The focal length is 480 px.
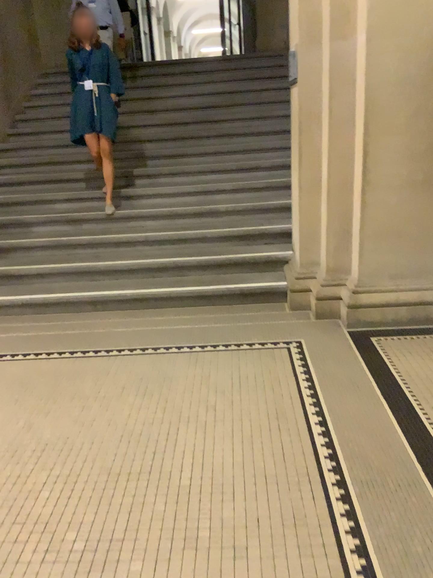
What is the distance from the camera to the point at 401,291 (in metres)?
3.21

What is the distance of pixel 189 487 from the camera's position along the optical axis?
1.96 meters

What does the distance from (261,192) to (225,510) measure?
3.42 metres

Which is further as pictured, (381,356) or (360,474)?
(381,356)

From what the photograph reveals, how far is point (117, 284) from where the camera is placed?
4.01 m

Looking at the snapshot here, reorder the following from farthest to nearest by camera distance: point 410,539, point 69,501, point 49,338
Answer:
point 49,338, point 69,501, point 410,539

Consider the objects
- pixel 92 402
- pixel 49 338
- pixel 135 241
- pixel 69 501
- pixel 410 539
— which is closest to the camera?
pixel 410 539

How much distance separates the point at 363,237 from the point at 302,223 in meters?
0.56

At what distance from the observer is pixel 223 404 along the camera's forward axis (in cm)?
252

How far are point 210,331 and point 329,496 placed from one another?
1.65 m

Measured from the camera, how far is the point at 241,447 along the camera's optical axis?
2.18 metres

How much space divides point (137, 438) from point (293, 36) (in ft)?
8.80

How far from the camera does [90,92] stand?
426 cm

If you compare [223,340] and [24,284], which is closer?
[223,340]

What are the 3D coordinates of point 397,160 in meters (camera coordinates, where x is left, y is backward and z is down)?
(-1.12, -2.99, -0.76)

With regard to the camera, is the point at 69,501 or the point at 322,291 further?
the point at 322,291

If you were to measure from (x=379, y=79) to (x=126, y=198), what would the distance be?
2.73 m

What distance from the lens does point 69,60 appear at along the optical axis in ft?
14.0

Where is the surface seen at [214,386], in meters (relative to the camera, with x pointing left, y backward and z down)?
(0.01, -2.70, 0.58)

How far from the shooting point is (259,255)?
409cm

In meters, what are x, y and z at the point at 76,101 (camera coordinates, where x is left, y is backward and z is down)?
(1.23, -4.29, -1.61)

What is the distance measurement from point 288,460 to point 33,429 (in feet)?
4.15

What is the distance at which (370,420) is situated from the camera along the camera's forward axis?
90.6 inches
